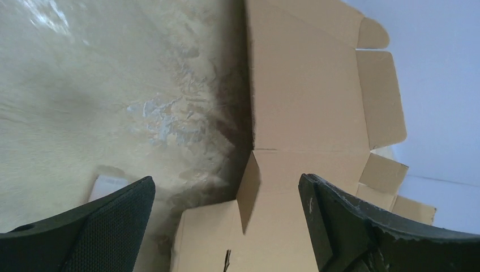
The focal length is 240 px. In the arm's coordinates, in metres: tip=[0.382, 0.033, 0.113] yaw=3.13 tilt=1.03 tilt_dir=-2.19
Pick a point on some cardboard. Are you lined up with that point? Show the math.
Cardboard: at (327, 114)
Where the gripper would land if lowered vertically: (158, 159)
Offset right in the picture: about 0.243 m
Offset up in the picture: about 0.047 m
Picture right, in the arm's axes = (cos(yaw), sin(yaw)) = (cos(3.13), sin(3.13)) = (-1.000, 0.012)
Picture up, in the arm's axes = (-sin(yaw), cos(yaw)) = (-0.012, -1.000)
Move = offset right * picture right + offset up * picture up = 0.243 * (-1.000, 0.012) + 0.047 * (-0.012, -1.000) = (-0.244, -0.044) m
Goal = tip + move = (0.382, 0.033) + (-0.244, -0.044) = (0.138, -0.011) m
Length of the move = sqrt((-0.244)^2 + (-0.044)^2) = 0.248 m
Lined up (within 0.02 m)? 0.248 >= 0.02, so no
